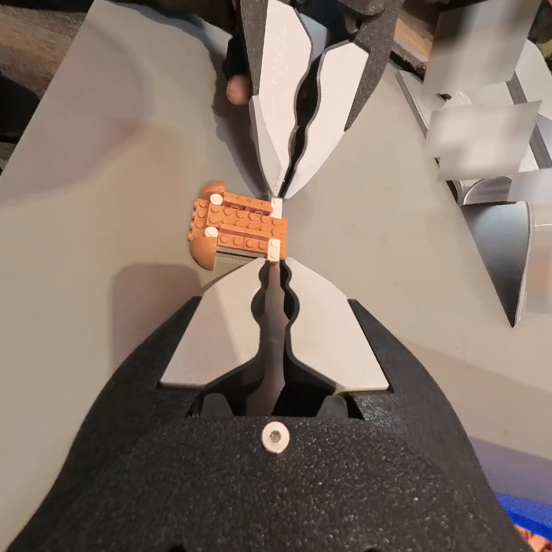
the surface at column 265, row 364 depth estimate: 146 mm
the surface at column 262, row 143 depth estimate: 140 mm
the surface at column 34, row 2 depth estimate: 270 mm
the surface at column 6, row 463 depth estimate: 100 mm
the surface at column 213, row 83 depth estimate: 199 mm
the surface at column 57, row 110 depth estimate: 151 mm
